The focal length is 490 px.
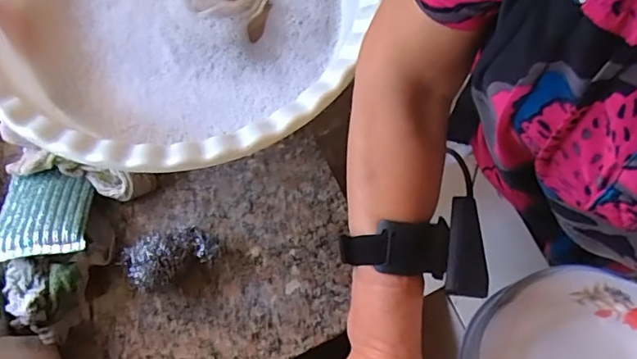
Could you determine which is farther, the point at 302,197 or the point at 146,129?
the point at 302,197

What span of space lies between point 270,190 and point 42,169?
0.727 feet

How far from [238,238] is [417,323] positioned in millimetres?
216

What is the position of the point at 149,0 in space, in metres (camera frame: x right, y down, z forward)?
(-0.170, -0.180, 0.497)

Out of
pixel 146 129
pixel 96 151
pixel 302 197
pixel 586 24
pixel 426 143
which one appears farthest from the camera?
pixel 302 197

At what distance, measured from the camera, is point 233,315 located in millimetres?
471

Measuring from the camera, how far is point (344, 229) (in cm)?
49.6

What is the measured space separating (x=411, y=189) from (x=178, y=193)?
0.890ft

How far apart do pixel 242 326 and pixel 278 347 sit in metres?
0.039

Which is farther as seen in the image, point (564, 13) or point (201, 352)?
point (201, 352)

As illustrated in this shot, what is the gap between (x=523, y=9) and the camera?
225 millimetres

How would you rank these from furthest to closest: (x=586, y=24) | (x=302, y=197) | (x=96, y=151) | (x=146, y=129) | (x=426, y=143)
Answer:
(x=302, y=197) > (x=146, y=129) > (x=96, y=151) > (x=426, y=143) > (x=586, y=24)

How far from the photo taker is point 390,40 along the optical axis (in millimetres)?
302

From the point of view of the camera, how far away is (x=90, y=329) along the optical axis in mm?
467

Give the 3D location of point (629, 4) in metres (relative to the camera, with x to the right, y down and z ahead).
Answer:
(0.113, -0.064, 0.180)

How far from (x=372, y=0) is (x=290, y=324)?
30.3cm

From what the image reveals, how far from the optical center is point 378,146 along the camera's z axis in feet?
1.085

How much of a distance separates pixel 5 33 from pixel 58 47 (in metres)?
0.044

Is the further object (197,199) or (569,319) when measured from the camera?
(197,199)

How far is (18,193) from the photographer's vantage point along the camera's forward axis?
472mm

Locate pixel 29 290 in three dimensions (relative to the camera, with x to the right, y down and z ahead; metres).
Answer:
(-0.256, 0.098, 0.438)

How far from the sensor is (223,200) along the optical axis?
1.664 ft

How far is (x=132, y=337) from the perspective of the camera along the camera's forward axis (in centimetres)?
46.5
